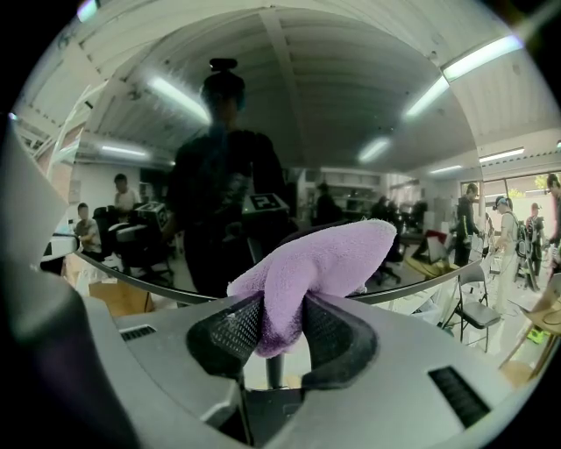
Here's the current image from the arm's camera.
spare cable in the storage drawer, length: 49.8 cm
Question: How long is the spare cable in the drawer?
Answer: 49.8 cm

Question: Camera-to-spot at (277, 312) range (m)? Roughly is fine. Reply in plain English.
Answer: 0.09 meters.

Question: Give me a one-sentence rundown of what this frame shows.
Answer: A fisheye wrist-cam view of a gripper holding something soft in front of a glossy dark screen that reflects a room with people in it.

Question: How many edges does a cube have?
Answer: 12 edges

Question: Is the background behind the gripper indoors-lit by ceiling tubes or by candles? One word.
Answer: Tubes

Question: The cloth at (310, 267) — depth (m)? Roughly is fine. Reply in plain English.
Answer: Roughly 0.09 meters.

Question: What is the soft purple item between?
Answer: It's between the two black gripper fingers.

